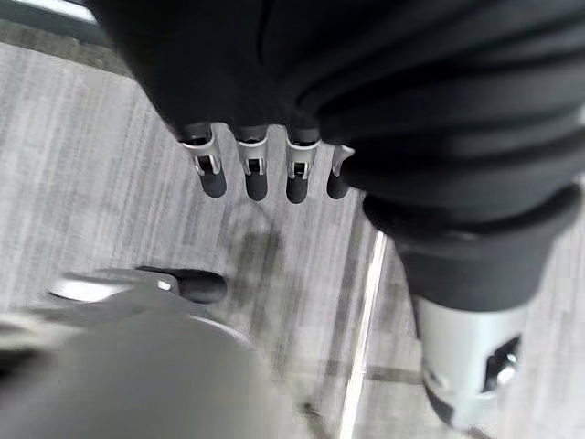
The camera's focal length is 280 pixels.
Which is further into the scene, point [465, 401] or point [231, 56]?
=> point [465, 401]
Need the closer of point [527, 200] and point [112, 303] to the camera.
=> point [527, 200]
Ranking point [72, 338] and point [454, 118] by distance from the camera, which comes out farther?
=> point [72, 338]
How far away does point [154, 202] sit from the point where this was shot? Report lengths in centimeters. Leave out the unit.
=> 57.0
